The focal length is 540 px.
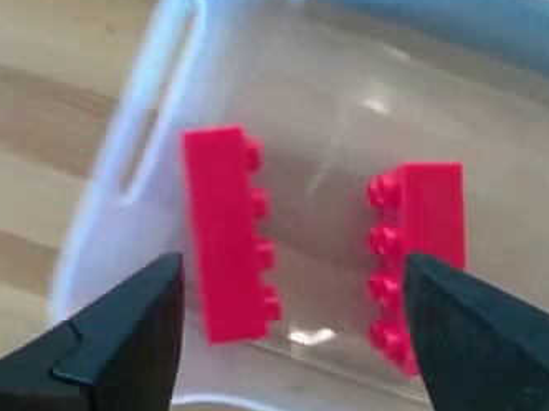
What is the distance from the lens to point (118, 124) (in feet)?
0.641

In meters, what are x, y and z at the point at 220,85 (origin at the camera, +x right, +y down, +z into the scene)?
(-0.020, -0.046, 0.200)

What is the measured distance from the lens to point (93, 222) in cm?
18.9

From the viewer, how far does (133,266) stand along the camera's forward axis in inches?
7.56

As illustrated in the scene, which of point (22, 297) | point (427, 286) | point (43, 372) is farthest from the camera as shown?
point (22, 297)

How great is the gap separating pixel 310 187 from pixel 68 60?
10.2cm

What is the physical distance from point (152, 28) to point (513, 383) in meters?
0.174

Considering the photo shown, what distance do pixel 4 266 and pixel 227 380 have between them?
0.293ft

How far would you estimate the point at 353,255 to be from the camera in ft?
0.660

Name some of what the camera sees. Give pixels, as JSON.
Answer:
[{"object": "clear tray", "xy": [126, 165]}]

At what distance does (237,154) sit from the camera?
0.163 metres

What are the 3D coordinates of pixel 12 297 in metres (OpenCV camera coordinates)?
(-0.093, 0.033, 0.187)

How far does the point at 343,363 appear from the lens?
198 millimetres

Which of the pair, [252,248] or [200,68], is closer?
[252,248]

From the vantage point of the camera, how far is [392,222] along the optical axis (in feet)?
0.581

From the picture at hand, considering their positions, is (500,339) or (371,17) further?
(371,17)

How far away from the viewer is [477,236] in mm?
207

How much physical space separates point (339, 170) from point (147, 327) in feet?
0.447
